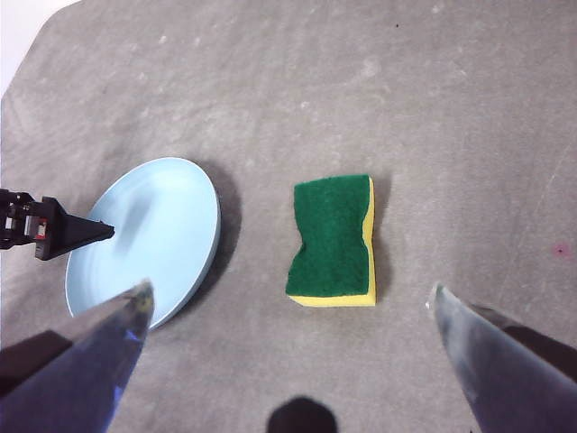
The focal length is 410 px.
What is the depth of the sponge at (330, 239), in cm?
32.4
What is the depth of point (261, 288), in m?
0.360
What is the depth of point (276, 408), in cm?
31.1
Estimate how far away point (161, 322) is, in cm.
37.5
